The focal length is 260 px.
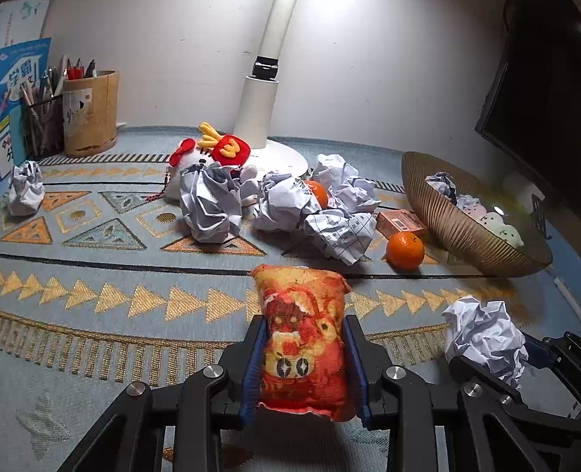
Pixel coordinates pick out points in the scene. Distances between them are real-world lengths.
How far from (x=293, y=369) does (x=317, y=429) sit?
5.6 cm

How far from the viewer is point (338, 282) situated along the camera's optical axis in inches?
5.19

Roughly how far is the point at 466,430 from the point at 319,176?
0.288 metres

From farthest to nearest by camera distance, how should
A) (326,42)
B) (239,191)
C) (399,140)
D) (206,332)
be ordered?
(399,140)
(326,42)
(239,191)
(206,332)

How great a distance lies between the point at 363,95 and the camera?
40.0 centimetres

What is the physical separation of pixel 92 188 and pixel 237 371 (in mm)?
281

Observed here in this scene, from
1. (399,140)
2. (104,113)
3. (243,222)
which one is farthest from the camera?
(399,140)

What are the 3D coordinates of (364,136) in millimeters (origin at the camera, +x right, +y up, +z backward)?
(134, 186, -450)

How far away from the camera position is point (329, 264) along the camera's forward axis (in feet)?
0.735

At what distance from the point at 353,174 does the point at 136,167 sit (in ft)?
0.910

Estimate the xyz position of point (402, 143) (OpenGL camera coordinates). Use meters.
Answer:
(0.217, 0.187, -0.465)

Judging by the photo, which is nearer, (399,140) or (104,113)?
(104,113)

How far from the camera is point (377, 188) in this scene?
15.46 inches

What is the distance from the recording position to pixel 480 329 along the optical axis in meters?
0.123

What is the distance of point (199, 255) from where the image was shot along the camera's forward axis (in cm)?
19.8

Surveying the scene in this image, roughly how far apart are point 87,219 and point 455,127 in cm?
64.1

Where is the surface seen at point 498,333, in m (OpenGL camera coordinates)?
(0.127, -0.058, -0.115)

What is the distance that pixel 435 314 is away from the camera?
0.665ft

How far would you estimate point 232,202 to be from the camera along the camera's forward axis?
0.709 feet

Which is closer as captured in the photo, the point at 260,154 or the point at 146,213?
the point at 146,213

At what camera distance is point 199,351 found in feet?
0.449

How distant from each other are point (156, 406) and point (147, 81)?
0.445 m

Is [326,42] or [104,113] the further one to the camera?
[326,42]
